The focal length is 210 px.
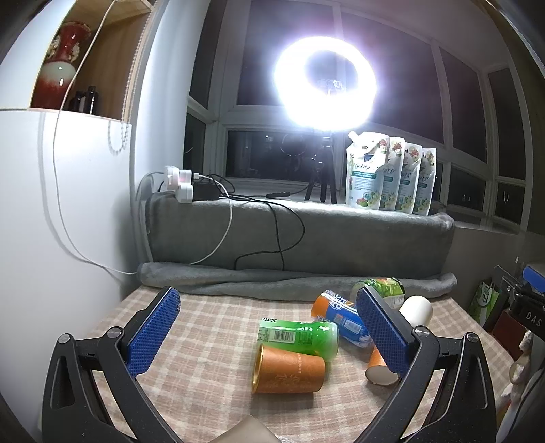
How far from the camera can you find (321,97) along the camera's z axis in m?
0.455

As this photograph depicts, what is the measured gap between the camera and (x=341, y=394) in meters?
0.201

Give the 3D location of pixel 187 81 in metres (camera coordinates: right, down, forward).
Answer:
(-0.301, -0.543, 0.603)

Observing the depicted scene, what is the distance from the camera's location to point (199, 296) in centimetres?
41.3

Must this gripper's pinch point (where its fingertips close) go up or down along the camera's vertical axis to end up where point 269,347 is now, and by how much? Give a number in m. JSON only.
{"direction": "down", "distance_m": 0.114}

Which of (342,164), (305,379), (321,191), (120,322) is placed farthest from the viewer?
(342,164)

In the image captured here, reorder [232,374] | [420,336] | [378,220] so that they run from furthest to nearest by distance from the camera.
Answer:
[378,220], [232,374], [420,336]

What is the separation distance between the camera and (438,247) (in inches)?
16.88

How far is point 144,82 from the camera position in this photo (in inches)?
14.80

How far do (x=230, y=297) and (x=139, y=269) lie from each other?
0.223 m

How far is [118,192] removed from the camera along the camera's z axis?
15.34 inches

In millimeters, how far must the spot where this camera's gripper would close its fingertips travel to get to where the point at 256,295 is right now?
315

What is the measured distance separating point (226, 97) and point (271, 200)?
906 millimetres

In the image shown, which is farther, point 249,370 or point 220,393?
point 249,370

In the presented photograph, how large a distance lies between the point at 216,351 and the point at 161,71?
704mm

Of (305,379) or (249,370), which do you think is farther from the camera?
(249,370)

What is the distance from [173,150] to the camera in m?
0.624

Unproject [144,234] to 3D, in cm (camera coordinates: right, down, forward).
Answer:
(-30.1, 1.9, 44.8)

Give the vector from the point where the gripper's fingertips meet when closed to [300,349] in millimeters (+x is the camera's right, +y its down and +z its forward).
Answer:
(44, 133, 118)

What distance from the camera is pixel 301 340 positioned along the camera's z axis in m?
0.255

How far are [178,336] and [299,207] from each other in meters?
0.342

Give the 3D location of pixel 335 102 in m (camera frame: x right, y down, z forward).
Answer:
(0.175, -0.323, 0.457)

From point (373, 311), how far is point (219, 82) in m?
1.282

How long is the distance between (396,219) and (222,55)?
1257mm

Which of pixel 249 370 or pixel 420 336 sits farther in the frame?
pixel 249 370

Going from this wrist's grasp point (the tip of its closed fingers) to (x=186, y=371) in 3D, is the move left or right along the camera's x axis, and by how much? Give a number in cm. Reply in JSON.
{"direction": "left", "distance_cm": 11.5}

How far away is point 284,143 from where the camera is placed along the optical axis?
1133 mm
